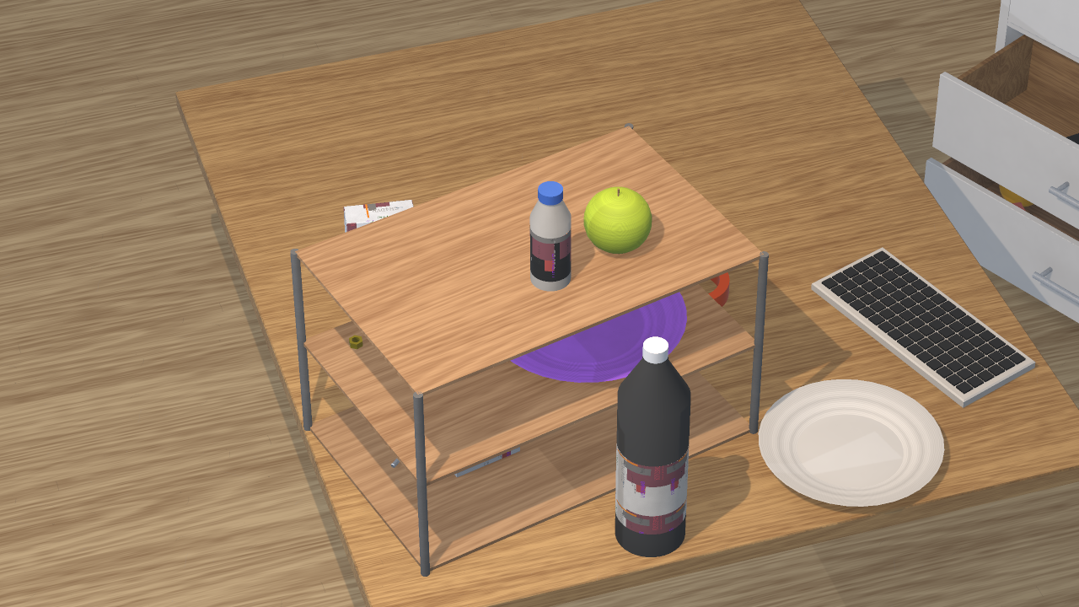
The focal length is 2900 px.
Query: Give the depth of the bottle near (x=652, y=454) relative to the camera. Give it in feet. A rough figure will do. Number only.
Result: 11
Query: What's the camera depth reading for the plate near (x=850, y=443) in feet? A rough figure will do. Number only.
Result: 12
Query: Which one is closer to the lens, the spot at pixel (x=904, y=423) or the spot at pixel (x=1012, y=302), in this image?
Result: spot at pixel (x=904, y=423)
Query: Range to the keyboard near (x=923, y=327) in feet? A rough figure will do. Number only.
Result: 13
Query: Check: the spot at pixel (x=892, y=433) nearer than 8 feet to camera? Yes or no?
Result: no
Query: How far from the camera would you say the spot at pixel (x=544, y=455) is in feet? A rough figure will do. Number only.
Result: 12
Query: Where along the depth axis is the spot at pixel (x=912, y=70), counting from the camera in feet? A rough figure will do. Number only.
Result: 18
